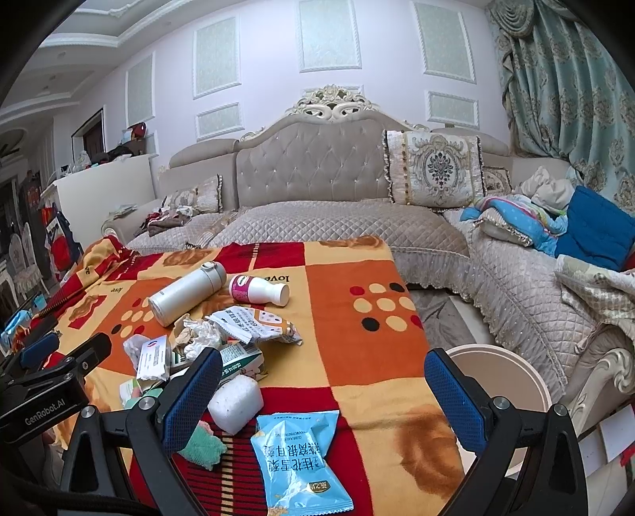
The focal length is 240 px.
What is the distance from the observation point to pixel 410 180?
1.361 meters

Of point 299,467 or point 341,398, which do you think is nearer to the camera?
point 299,467

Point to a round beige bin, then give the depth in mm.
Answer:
[500,381], 363 mm

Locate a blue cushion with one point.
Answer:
(595, 226)

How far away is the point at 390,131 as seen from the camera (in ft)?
4.340

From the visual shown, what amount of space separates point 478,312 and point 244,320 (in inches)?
45.79

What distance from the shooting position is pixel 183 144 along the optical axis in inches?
68.65

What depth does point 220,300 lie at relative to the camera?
46.4 cm

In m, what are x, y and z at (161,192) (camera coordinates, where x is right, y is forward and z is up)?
(-1.464, 1.811, 0.829)

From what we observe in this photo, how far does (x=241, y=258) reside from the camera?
0.627 meters

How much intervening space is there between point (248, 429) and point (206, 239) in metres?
1.262

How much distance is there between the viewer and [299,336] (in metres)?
0.348

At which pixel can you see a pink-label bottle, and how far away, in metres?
(258, 292), 0.421 metres

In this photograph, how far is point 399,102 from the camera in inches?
56.88

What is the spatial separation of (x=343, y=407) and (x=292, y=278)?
318mm

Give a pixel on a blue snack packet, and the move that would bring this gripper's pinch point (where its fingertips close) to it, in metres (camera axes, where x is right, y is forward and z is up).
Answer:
(298, 461), offset (-0.020, 0.049, -0.125)

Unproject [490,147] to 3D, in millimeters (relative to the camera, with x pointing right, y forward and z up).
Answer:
(1339, 1352, 1050)

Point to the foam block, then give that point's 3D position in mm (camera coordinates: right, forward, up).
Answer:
(236, 403), at (-84, 216, -123)

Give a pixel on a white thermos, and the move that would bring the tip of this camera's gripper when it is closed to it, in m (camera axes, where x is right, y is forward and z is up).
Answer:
[187, 294], offset (-0.251, 0.285, 0.013)

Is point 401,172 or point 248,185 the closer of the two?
point 401,172

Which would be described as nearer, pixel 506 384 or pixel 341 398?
pixel 341 398

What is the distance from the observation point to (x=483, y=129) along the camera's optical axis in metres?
1.418

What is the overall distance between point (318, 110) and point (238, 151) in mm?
693
